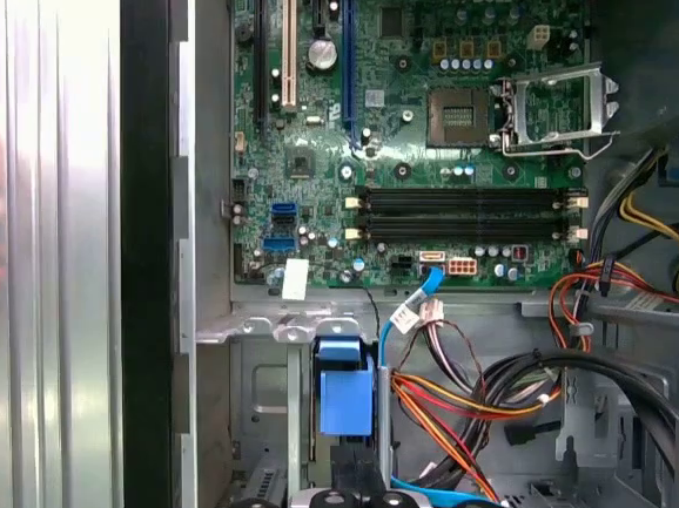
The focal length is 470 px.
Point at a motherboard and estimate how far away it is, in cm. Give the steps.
Pixel: (399, 151)
Edge pixels: (233, 144), (580, 144)
Span in the image = 580 - 233 = 347 px
Real span ~ 23.6 cm
Distance from the camera = focal length * real span / span in the image = 470 * 23.6 / 347 = 32.0 cm
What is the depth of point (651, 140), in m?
0.286
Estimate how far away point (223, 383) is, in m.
0.325
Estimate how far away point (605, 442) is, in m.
0.281
